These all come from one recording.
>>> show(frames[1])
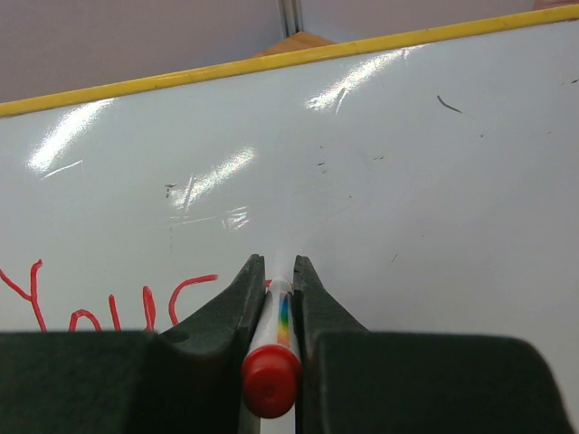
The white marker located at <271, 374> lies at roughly 7.2 cm from the camera.
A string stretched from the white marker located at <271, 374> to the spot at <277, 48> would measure 71.9 cm.
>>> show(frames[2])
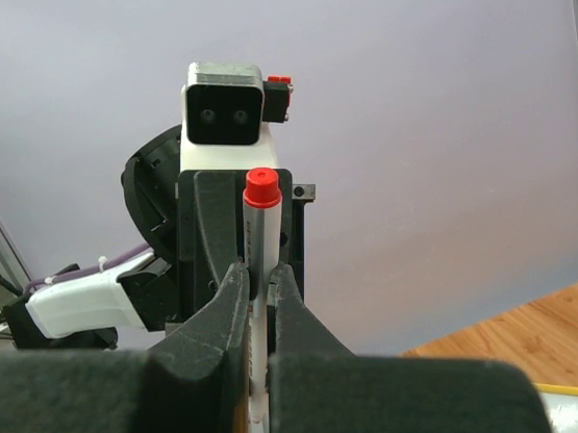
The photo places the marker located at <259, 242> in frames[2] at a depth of 13.1 cm.
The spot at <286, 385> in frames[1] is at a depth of 7.2 cm.
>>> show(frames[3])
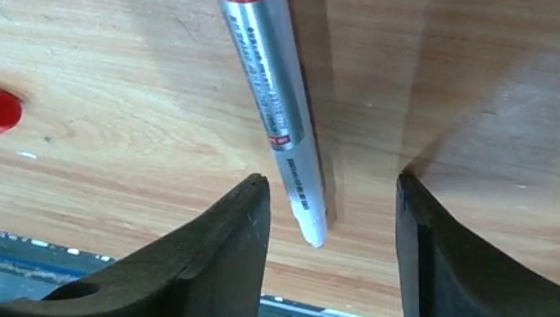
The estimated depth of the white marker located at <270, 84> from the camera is 11.0 cm.
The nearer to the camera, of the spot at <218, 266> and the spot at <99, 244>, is the spot at <218, 266>.
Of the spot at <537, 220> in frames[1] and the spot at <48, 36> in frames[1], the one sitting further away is the spot at <48, 36> in frames[1].
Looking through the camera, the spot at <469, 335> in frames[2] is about 80.2 cm away.
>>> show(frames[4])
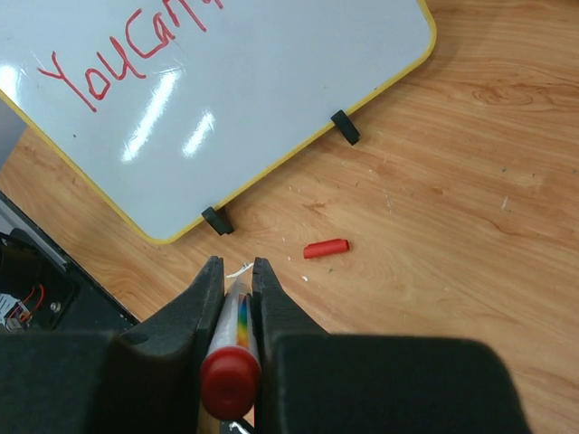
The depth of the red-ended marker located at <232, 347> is 7.3 cm.
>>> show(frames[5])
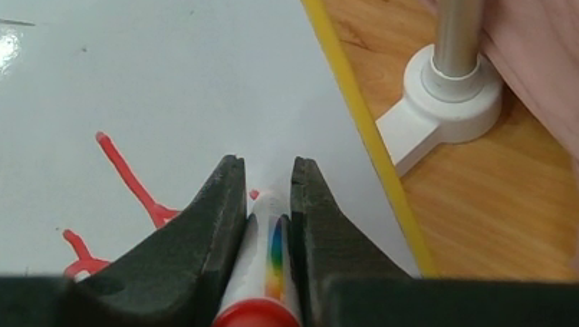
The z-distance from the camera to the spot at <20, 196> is 17.1 cm.
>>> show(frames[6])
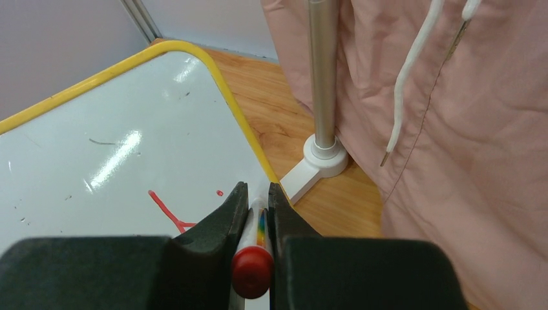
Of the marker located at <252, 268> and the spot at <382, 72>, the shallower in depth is the marker located at <252, 268>.
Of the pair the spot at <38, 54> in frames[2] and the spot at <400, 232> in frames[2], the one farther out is the spot at <400, 232> in frames[2].
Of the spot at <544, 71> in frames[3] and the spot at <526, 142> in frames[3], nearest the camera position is the spot at <544, 71> in frames[3].
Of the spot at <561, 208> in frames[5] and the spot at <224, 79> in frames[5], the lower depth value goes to the spot at <224, 79> in frames[5].
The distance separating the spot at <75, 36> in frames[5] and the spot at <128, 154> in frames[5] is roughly 3.5 cm.
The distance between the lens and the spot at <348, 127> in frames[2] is 74.5 cm.
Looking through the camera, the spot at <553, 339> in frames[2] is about 72.4 cm away.
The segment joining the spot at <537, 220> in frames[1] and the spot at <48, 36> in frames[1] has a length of 61.4 cm.
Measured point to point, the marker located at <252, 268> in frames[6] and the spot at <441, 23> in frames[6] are 13.5 cm apart.
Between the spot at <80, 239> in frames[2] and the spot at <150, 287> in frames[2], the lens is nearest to the spot at <150, 287> in frames[2].
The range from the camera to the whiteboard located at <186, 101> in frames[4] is 35.1 cm.
